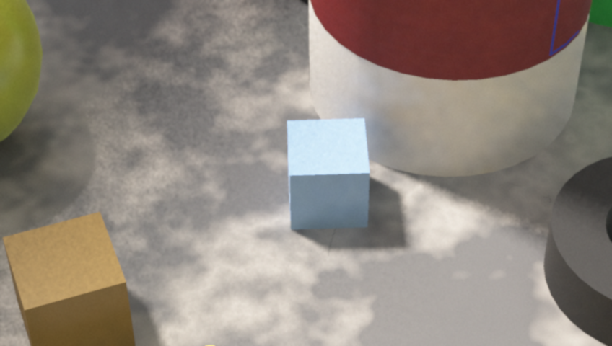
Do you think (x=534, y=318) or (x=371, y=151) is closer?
(x=534, y=318)

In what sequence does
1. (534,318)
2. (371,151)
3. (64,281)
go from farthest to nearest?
(371,151) → (534,318) → (64,281)

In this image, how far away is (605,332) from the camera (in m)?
0.396

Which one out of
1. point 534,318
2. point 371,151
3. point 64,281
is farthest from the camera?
point 371,151

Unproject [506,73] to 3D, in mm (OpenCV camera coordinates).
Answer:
(59, -29, 418)

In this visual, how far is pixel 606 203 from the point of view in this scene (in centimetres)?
41.1

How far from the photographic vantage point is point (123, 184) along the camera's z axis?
1.457ft

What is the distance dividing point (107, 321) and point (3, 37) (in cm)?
9.3

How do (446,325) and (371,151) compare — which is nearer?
(446,325)

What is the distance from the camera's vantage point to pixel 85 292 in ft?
1.239

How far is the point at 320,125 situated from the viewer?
1.407 ft

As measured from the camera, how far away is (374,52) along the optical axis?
0.420 m

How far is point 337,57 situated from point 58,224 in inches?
3.95

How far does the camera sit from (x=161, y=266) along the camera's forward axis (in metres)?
0.420

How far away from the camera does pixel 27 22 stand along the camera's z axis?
1.416 feet

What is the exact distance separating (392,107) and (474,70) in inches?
1.17

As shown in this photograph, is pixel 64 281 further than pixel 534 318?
No

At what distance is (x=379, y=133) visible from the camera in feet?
1.447

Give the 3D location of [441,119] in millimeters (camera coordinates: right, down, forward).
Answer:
(41, -16, 429)

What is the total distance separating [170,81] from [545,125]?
125mm

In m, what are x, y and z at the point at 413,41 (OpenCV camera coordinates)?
(0.031, -0.038, 0.410)

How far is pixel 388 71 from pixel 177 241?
0.265 ft

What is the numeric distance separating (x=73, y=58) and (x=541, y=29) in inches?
6.49
